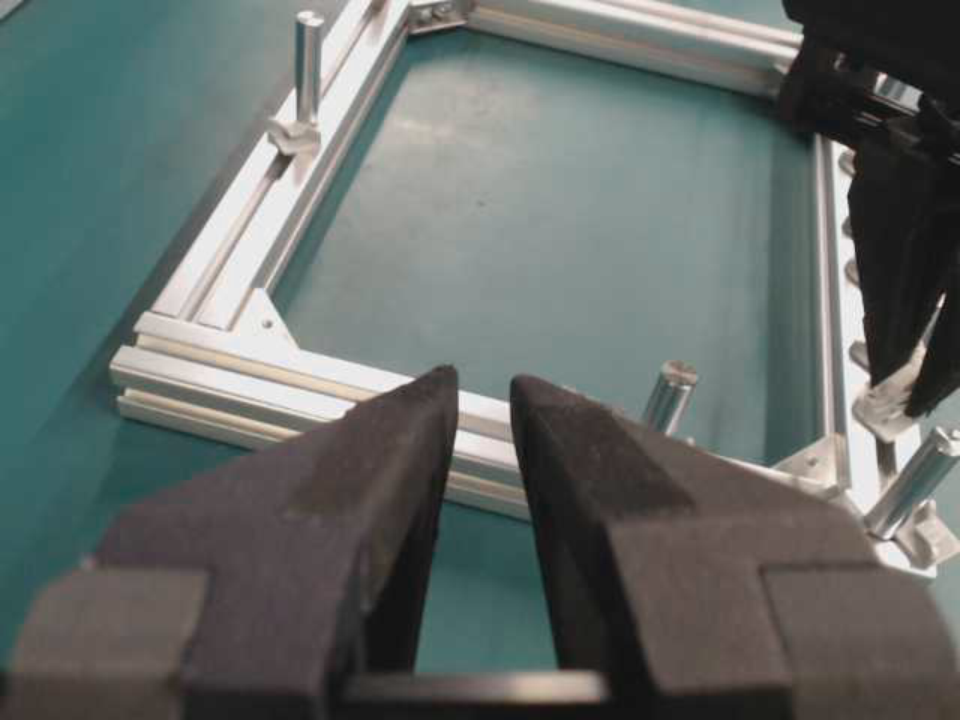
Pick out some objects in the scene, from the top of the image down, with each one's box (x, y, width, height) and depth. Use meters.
silver aluminum frame: [111, 0, 809, 518]; 0.362 m
metal cylindrical peg: [296, 10, 28, 116]; 0.414 m
metal cylindrical peg: [642, 360, 57, 75]; 0.307 m
metal cylindrical peg: [864, 428, 96, 112]; 0.299 m

